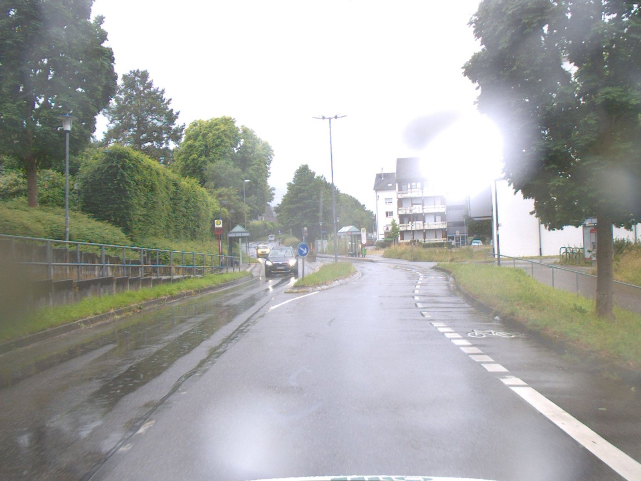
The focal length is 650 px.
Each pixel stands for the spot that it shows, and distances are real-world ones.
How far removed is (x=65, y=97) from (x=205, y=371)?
17602 millimetres

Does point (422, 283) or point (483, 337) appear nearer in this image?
point (483, 337)

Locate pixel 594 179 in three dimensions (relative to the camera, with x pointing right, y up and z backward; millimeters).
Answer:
(5340, 1136, -12399)

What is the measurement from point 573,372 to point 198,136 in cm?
7142

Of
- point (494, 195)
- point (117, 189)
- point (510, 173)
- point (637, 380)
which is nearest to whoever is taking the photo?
point (637, 380)

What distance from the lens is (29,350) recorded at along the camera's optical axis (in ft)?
36.1

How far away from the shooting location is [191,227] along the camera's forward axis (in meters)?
44.9

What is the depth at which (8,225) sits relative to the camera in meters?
17.3

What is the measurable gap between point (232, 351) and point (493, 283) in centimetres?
1152

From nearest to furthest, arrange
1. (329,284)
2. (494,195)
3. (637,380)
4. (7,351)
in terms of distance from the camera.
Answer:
1. (637,380)
2. (7,351)
3. (329,284)
4. (494,195)

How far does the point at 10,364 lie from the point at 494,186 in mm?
41061

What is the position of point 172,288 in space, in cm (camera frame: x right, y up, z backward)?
(-484, -150, -2133)

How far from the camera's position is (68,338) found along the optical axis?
12.6 meters

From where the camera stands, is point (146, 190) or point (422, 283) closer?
point (422, 283)

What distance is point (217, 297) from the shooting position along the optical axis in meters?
26.5

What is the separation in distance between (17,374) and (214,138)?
65.2 m

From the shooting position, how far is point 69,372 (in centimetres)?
860

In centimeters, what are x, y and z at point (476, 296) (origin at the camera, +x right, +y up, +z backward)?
(407, -140, -1679)

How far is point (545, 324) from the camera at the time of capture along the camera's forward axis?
10.8m

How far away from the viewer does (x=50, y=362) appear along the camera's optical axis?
12.5 m

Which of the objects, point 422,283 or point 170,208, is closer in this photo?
point 422,283

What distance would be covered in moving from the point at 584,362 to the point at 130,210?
83.1 ft

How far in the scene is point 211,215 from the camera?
5327 cm
